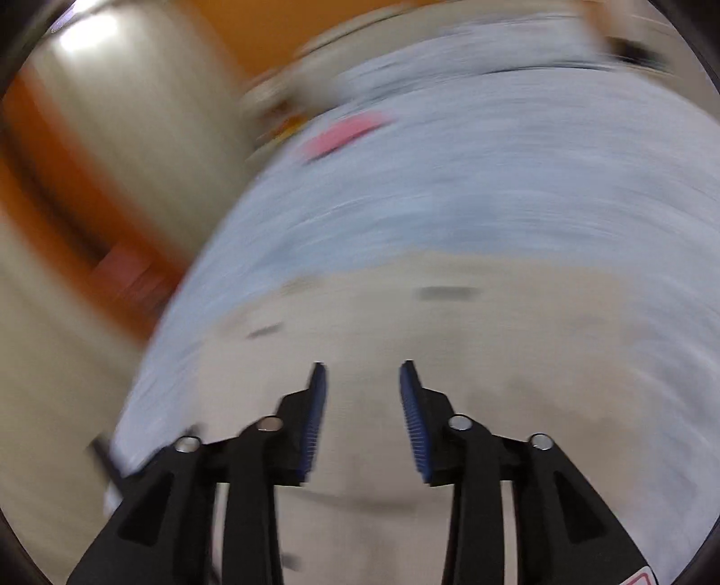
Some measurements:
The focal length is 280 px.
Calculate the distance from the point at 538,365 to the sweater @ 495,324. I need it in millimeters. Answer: 48 millimeters
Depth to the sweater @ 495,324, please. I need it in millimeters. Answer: 198 millimeters
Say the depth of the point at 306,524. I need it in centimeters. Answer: 15.8 centimeters
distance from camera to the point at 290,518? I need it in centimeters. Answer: 16.6 centimeters
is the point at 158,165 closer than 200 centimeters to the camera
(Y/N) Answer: Y
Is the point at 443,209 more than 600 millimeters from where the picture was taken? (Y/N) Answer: N
